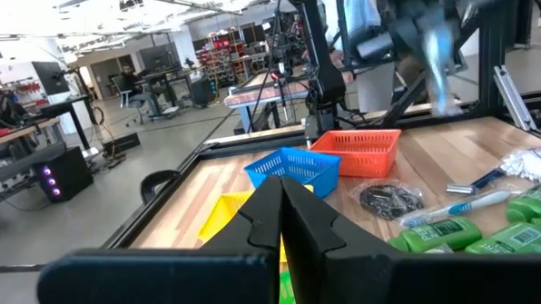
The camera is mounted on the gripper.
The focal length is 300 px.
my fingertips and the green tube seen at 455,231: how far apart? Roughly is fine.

33 centimetres.

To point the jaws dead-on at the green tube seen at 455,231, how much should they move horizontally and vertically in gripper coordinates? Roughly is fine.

Right 23 centimetres, then down 16 centimetres.

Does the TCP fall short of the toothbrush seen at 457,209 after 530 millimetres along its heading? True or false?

False.

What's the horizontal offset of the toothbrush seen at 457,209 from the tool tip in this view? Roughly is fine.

Right 27 centimetres.

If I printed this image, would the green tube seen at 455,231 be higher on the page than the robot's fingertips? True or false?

False.

